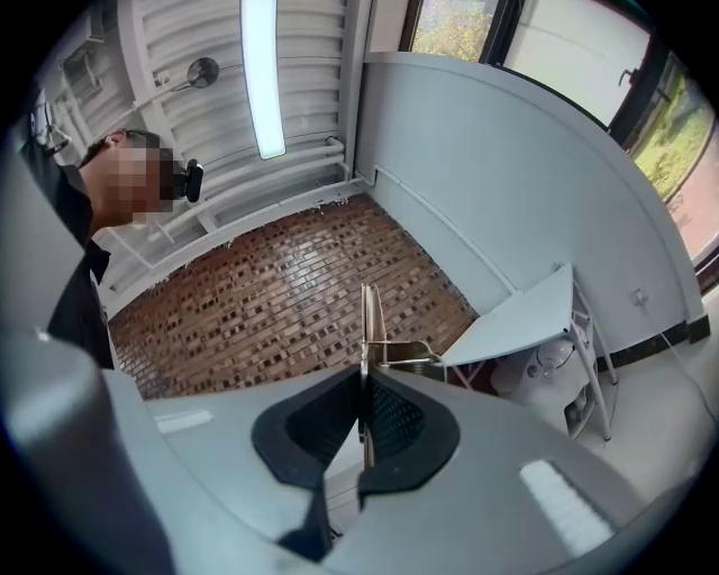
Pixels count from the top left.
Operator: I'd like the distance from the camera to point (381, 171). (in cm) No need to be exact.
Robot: 142 cm
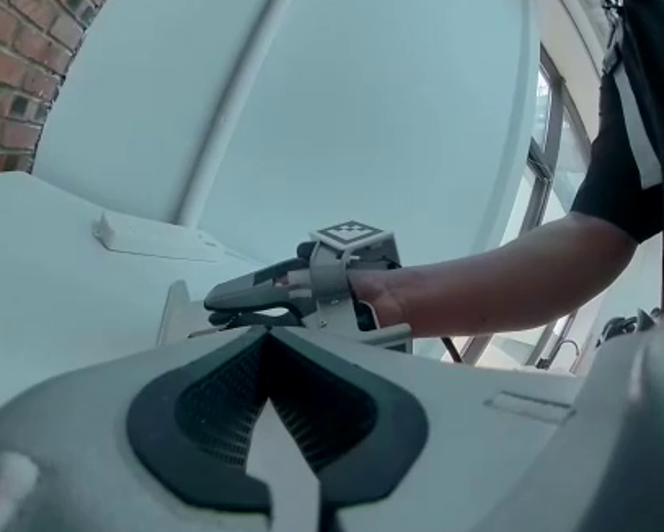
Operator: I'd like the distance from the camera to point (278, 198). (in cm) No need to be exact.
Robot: 52 cm
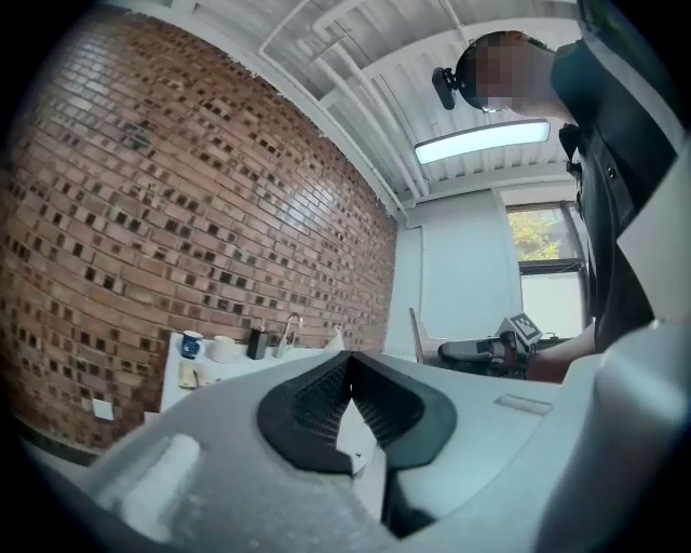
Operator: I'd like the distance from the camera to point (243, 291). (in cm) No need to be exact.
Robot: 70 cm
